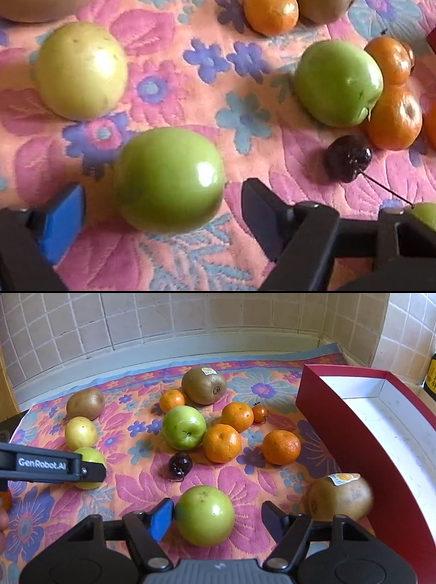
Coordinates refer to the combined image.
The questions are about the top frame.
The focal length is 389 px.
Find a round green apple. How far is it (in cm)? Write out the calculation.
Pixel: (169, 179)
Opposite edges: (112, 181), (225, 181)
Apparent size = 225 − 112 = 113 px
Physical size ≈ 4.7 cm
Depth = focal length × physical size / apparent size = 389 × 4.7 / 113 = 16.2 cm
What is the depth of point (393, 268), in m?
0.063
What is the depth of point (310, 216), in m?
0.095
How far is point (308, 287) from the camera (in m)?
0.063
